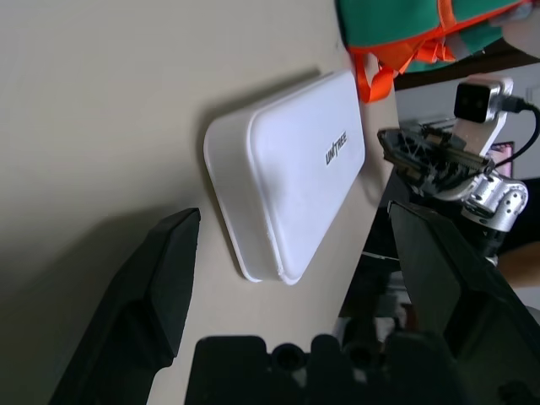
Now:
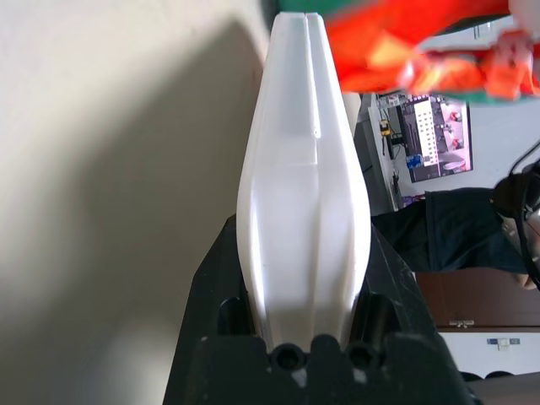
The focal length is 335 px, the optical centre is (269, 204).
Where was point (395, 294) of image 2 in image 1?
on the gripper
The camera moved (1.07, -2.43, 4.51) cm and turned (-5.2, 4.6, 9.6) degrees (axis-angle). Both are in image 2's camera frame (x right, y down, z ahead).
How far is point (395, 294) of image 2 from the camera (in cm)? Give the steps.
In image 1: it moves with the camera, so can't triangulate
Depth ≈ 7.5 cm
